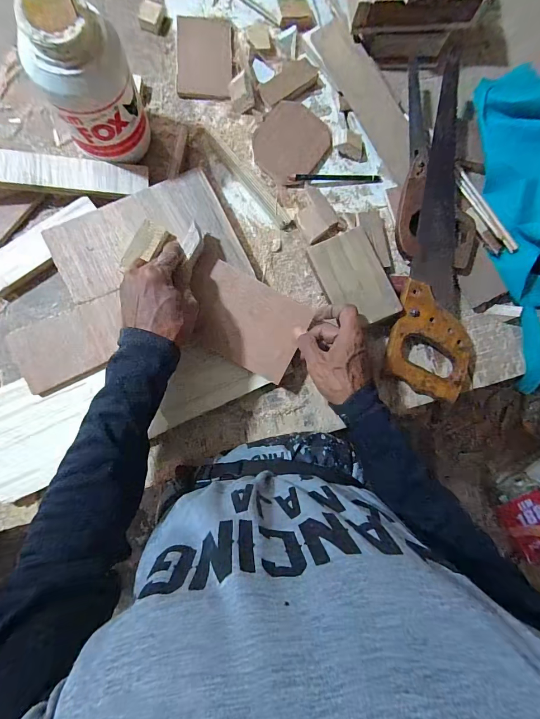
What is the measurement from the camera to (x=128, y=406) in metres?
0.31

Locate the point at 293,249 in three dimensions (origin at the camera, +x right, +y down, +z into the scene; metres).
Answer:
(0.032, -0.152, 0.470)

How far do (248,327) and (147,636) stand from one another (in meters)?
0.31

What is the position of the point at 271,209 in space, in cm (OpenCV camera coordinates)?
(0.2, -20.7, 46.7)

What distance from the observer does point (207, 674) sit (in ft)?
0.50

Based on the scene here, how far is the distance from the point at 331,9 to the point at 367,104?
0.468 ft

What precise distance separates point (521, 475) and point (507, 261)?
1.15 metres

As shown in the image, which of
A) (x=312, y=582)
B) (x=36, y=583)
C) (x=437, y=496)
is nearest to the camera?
(x=312, y=582)

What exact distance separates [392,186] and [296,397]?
332mm

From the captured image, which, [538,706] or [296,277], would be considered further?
[296,277]

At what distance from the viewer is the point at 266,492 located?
1.101ft

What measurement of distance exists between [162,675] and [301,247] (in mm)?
446

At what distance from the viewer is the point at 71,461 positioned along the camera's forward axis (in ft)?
1.01

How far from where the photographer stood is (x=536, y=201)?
1.473 ft

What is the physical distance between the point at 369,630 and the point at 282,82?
0.60m

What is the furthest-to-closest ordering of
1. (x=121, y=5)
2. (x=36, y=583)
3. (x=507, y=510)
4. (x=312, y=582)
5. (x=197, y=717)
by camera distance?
1. (x=507, y=510)
2. (x=121, y=5)
3. (x=36, y=583)
4. (x=312, y=582)
5. (x=197, y=717)

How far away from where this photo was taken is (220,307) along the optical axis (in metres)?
0.42

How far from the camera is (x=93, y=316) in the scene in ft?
1.37

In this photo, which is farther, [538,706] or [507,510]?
[507,510]

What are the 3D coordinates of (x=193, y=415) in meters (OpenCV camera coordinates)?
(-0.100, 0.072, 0.439)

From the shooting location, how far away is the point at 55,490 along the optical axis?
0.30 m

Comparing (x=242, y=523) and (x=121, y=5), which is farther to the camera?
(x=121, y=5)

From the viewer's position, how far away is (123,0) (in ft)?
1.52
